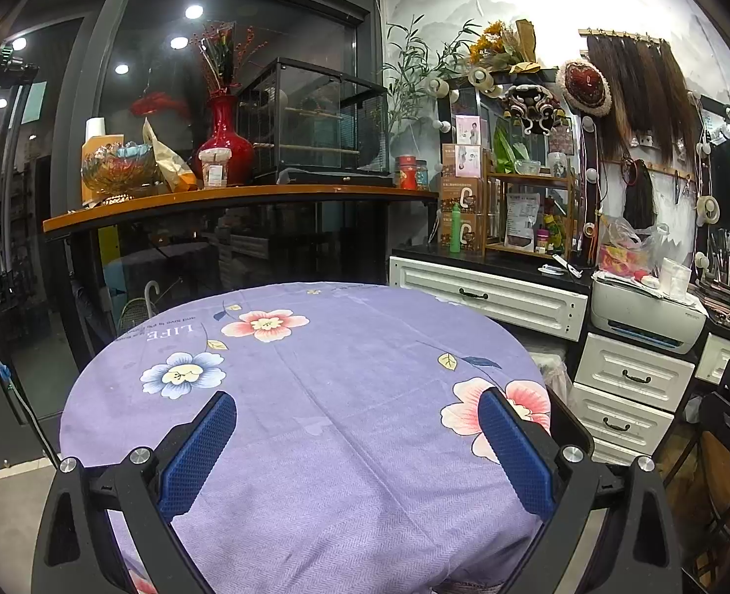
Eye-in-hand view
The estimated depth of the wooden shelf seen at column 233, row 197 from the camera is 30in.
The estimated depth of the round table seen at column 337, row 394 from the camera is 14in.
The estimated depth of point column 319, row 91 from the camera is 42in.
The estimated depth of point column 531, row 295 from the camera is 34in.
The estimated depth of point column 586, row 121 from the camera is 30in.
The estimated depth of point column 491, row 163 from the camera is 40in.
